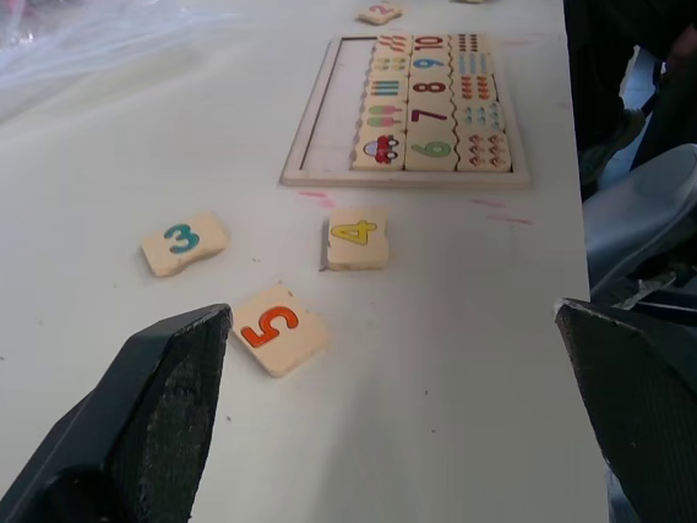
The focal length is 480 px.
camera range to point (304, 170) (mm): 265
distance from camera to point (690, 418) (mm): 63
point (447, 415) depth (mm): 164
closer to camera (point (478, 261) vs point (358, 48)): point (478, 261)
